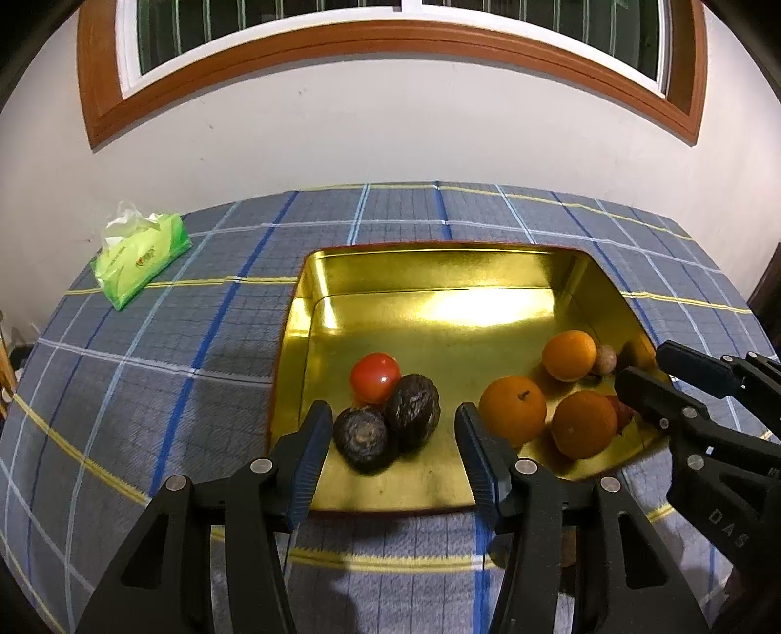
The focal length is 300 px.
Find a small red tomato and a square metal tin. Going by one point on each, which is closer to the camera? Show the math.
Small red tomato: at (375, 377), depth ≈ 16.7 cm
Square metal tin: at (440, 293), depth ≈ 24.5 cm
Depths: 16.7 < 24.5
Closer: small red tomato
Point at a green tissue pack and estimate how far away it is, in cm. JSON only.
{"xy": [139, 264], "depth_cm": 25.4}
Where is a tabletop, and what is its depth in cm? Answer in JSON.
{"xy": [171, 342], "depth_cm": 21.7}
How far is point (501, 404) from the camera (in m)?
0.149
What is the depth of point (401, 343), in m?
0.215
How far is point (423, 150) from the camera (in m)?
0.489
